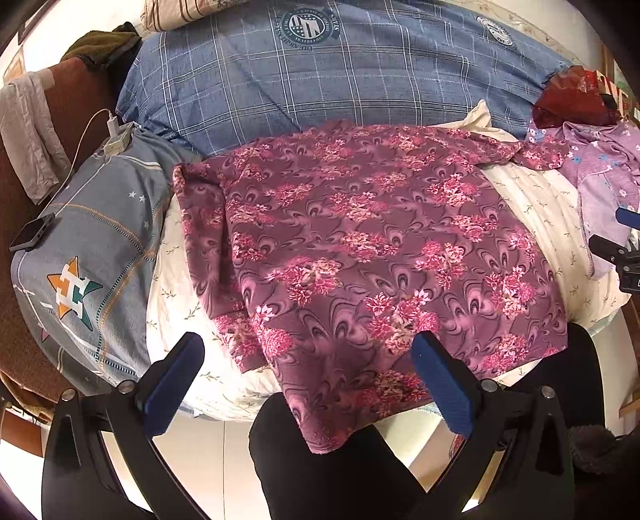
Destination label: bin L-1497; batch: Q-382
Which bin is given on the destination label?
The destination label gives bin L-1497.
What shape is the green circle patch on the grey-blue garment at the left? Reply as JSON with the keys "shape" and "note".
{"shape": "star", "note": "The patch is not a green circle; it is a star in orange, white and teal."}
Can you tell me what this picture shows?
A maroon floral garment is spread out on a pile of clothes and fabrics, including a blue plaid cloth and a grey-blue garment with a star patch, with open black and blue gripper jaws in the foreground.
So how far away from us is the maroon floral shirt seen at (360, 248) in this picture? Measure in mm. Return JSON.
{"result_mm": 233}
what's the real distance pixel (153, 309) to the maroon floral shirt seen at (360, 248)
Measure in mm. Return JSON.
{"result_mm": 251}
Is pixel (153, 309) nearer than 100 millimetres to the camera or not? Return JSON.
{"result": false}
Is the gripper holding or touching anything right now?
The gripper in the foreground has its jaws open and doesn't appear to be holding anything.
